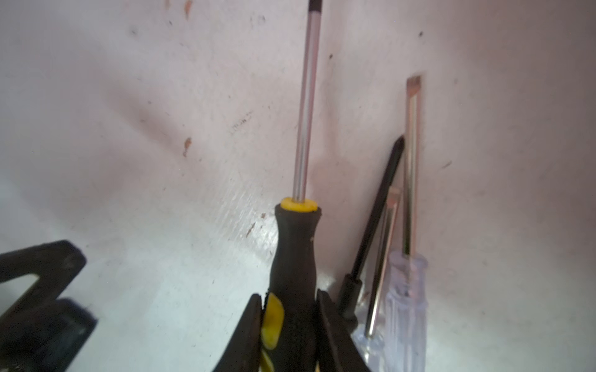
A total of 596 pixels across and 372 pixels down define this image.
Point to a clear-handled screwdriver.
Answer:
(406, 290)

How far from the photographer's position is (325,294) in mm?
87

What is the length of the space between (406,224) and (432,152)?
3.2cm

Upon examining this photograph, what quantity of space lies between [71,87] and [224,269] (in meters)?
0.141

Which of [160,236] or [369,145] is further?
[160,236]

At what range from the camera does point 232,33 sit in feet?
0.330

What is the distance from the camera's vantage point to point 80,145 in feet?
0.440

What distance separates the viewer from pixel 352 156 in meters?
0.098

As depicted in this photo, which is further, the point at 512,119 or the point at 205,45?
the point at 205,45

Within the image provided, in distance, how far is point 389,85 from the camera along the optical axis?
0.293 ft

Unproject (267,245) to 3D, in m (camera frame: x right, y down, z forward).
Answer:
(-0.011, 0.031, 0.116)

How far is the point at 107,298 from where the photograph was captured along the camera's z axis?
153mm

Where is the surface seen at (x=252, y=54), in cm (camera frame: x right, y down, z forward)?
(-1.6, -5.9, 10.0)

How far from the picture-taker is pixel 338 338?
0.215 ft

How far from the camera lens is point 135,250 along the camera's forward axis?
13.8 centimetres

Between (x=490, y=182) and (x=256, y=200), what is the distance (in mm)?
105

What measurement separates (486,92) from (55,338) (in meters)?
0.169
